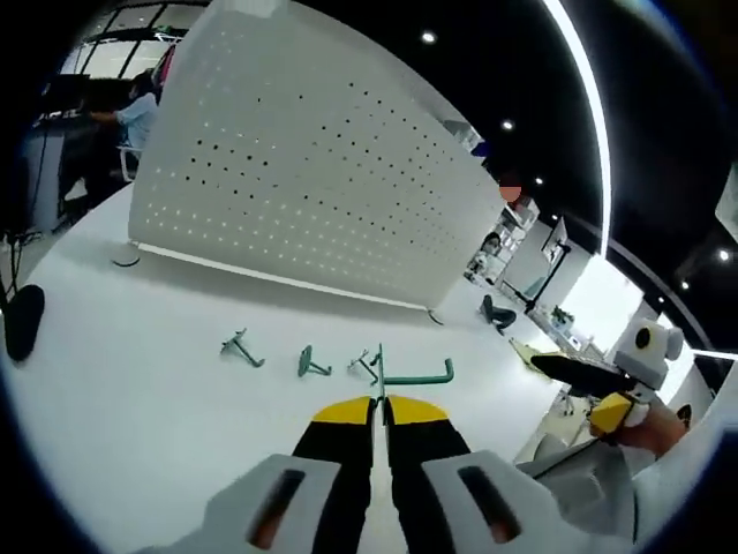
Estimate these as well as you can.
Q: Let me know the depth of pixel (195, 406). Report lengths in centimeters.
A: About 15.2 cm.
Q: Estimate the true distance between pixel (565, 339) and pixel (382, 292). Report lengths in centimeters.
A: About 325.3 cm.
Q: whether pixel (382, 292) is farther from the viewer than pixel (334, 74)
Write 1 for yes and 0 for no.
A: 1
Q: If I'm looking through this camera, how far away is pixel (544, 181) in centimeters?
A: About 359.3 cm.
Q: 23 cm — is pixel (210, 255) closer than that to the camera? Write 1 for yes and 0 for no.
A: 0
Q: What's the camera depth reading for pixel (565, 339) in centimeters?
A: About 244.9 cm.
